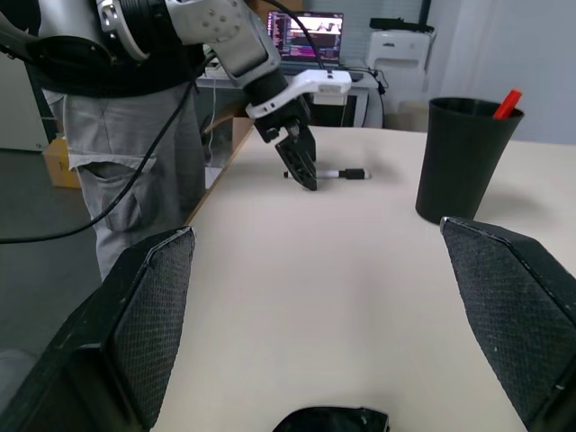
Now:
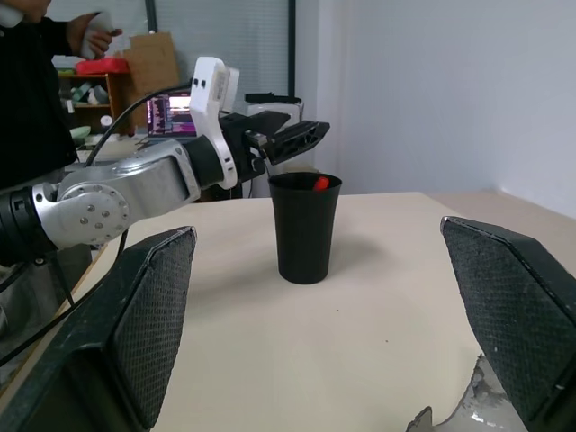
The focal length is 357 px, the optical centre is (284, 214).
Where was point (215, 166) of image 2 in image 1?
moved
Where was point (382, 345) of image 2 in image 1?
hidden
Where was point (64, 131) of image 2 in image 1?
[197, 47]
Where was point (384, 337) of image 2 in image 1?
hidden
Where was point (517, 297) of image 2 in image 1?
on the gripper
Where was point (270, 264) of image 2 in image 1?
[405, 198]
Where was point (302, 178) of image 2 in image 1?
[467, 105]
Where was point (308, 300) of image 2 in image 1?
hidden
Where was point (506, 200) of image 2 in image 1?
out of view
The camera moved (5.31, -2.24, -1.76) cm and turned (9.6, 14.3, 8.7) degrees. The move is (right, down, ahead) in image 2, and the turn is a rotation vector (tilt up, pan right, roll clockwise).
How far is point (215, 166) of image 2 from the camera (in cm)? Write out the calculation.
Match in image 1: it moved, so can't triangulate
Depth by eye ≈ 31.6 cm
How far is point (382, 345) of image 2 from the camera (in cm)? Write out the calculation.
Match in image 1: hidden, so can't triangulate
Depth by eye ≈ 30.8 cm
